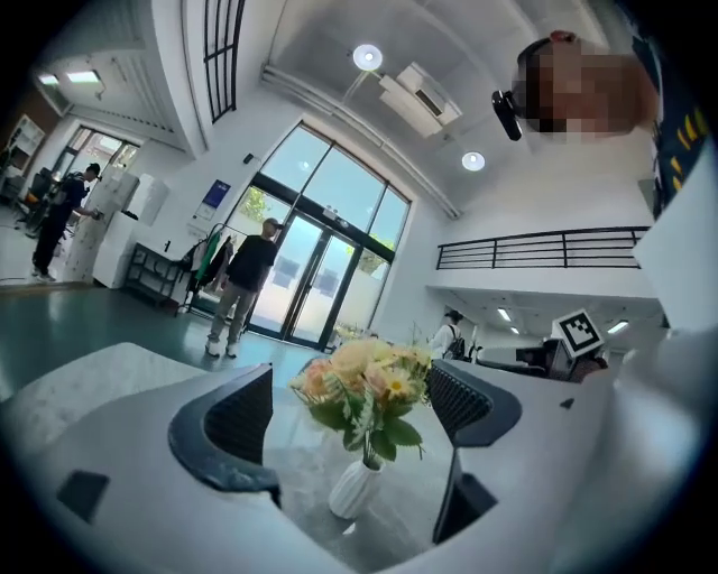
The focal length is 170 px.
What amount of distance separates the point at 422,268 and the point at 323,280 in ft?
8.888

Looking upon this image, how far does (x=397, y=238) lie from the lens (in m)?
4.416

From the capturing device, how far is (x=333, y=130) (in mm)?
3002

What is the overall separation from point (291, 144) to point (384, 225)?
2892 millimetres

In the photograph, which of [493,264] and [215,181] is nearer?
[215,181]

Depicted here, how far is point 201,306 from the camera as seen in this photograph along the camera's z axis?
2283 mm

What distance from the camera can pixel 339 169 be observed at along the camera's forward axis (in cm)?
346.7

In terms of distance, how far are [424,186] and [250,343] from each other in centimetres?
527.0

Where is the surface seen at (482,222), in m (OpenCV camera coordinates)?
(3.302, -1.634, 3.790)

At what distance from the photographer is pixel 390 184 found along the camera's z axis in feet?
13.795

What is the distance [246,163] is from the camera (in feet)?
7.262

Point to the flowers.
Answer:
(365, 379)

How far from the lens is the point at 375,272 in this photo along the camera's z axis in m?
4.076

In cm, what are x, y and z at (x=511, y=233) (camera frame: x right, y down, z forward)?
(352.1, -115.9, 306.8)

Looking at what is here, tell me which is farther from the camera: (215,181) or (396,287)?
(396,287)

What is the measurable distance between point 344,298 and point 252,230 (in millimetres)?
2277

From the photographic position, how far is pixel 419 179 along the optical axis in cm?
392.2

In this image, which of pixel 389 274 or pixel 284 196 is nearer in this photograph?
pixel 284 196
